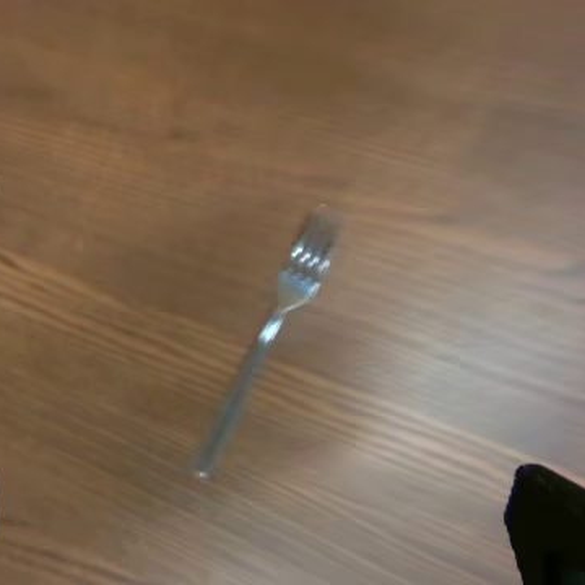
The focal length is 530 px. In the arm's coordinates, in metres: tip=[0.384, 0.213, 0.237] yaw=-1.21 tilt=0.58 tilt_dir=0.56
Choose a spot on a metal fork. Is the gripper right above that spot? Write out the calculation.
Metal fork: at (304, 270)
Going straight down, the gripper lands at: (298, 392)
Offset right in the picture ≈ 0.003 m
Offset up in the picture ≈ 0.077 m
Picture right, in the arm's axes = (cos(yaw), sin(yaw)) = (cos(-1.21), sin(-1.21)) = (0.353, -0.936)
Picture up, in the arm's axes = (-sin(yaw), cos(yaw)) = (0.936, 0.353)
Move = offset right × picture right + offset up × picture up = 0.003 × (0.353, -0.936) + 0.077 × (0.936, 0.353) = (0.073, 0.024) m
Target = tip + move = (0.384, 0.213) + (0.073, 0.024) = (0.457, 0.237) m
Distance to move = √(0.073² + 0.024²) = 0.077 m
Lined up (within 0.02 m)? 0.077 ≥ 0.02, so no
